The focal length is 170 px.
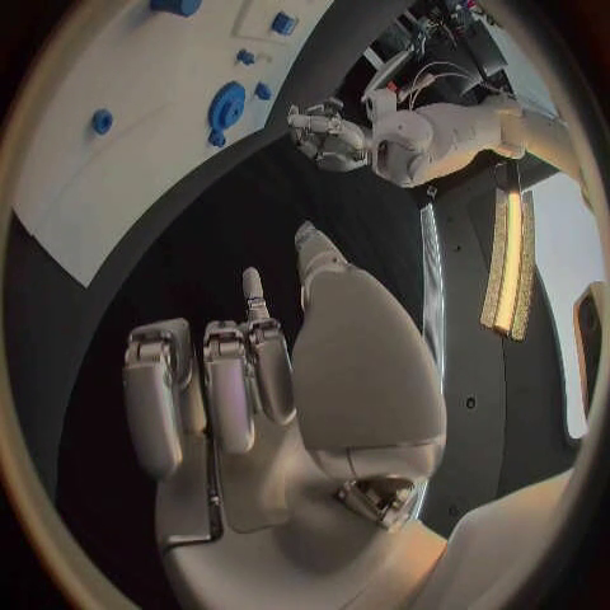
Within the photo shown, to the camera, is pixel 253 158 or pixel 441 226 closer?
pixel 253 158

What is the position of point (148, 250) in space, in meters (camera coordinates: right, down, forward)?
(-0.259, -0.073, 0.220)

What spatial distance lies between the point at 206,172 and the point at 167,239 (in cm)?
13.1

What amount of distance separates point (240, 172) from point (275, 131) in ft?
0.507

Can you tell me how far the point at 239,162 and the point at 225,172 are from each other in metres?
0.053

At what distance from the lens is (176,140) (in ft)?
0.442

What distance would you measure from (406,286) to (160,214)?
4.925ft

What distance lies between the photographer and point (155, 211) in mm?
196

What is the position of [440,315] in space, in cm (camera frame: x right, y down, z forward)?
(127.5, 8.3, 125.0)

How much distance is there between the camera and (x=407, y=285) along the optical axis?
1.263 metres

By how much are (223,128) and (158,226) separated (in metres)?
0.167

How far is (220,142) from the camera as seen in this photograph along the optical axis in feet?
0.626

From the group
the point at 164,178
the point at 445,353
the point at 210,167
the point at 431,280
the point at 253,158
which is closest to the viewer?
the point at 164,178

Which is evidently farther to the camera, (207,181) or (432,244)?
(432,244)

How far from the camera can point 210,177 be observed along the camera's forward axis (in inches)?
11.48

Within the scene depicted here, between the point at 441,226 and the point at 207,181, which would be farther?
the point at 441,226

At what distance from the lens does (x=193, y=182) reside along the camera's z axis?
25.4 centimetres

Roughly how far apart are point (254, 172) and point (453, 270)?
1.907 metres

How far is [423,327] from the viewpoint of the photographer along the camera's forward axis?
1.326 metres

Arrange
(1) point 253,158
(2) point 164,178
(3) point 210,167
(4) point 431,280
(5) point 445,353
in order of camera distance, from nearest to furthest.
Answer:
(2) point 164,178, (3) point 210,167, (1) point 253,158, (5) point 445,353, (4) point 431,280

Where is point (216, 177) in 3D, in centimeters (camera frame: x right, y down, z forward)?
(-18.2, -22.3, 31.2)

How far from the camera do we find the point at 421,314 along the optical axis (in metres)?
1.373

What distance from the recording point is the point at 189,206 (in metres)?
0.277
